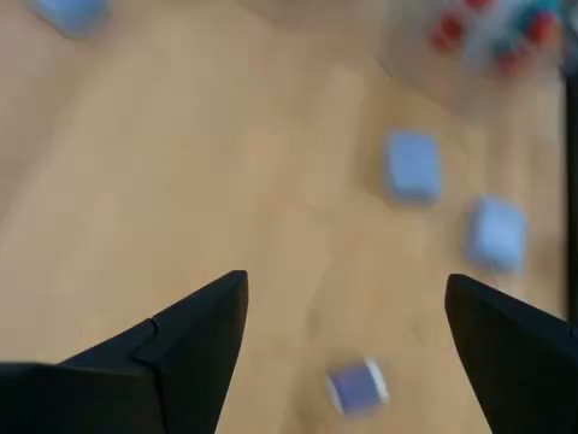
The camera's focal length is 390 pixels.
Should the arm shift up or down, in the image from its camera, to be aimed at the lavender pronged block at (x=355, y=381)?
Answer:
Down.
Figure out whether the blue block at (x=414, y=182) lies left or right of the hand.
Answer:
Right.
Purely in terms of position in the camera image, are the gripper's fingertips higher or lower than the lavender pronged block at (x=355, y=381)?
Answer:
Higher.
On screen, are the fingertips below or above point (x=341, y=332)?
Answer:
Above.
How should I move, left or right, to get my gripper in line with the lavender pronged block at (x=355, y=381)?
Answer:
Right.
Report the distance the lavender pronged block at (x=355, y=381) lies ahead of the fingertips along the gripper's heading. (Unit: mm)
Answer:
Around 120 mm.
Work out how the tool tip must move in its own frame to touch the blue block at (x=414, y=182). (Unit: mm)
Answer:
81 mm to the right, 30 mm down, 236 mm forward.
